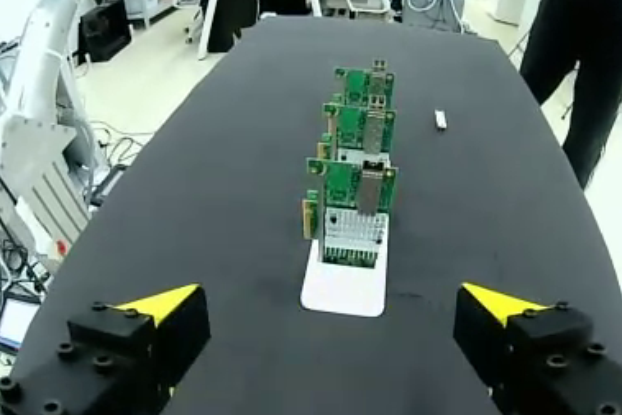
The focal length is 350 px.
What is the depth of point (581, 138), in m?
1.062
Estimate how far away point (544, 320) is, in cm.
6.9
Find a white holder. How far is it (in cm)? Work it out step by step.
Position in the image: (335, 287)
Opposite edges: (308, 268), (386, 275)
Size in the image = √((386 − 308)² + (275 − 268)²) = 78 px
Real size ≈ 7.9 cm
Distance from the camera = focal length × real size / size in the image = 350 × 7.9 / 78 = 35.4 cm
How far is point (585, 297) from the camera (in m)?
0.304
